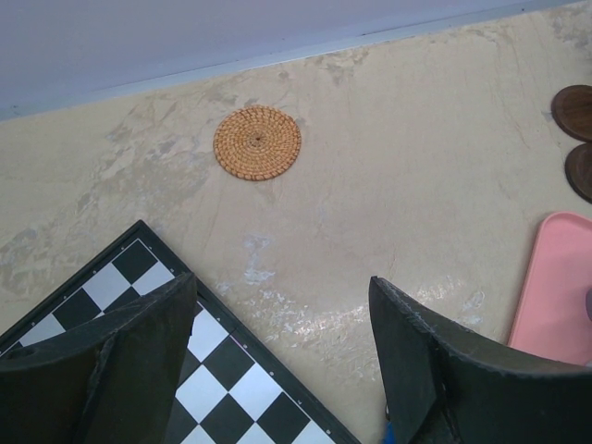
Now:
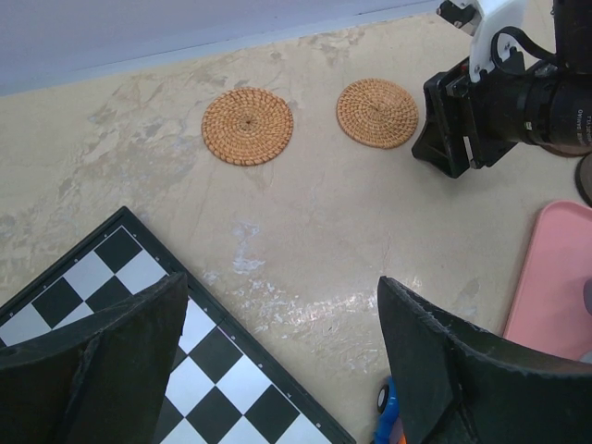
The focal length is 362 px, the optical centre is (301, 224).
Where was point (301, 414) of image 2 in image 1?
[311, 421]
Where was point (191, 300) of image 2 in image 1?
[204, 309]
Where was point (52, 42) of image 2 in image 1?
[73, 65]
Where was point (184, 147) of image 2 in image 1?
[197, 163]
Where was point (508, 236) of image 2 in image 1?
[510, 247]
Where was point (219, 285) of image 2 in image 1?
[231, 295]
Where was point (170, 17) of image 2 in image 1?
[184, 40]
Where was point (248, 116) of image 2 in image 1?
[258, 133]
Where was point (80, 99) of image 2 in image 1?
[98, 118]
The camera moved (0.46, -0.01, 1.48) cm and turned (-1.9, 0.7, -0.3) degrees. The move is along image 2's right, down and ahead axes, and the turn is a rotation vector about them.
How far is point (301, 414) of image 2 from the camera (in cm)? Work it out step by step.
In image 1: (311, 421)
Lens distortion: small
Without the rotation = (311, 421) rotated by (1.9, -0.7, 0.3) degrees = (305, 406)
Shift in y = 406 - 414 = -8 px, too small to triangulate
Depth ≈ 31.1 cm
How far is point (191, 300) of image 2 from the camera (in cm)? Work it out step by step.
In image 1: (204, 309)
Lens distortion: small
Without the rotation = (204, 309) rotated by (1.9, -0.7, 0.3) degrees = (200, 296)
Shift in x = 200 - 191 = 9 px, too small to triangulate
Depth ≈ 34.0 cm
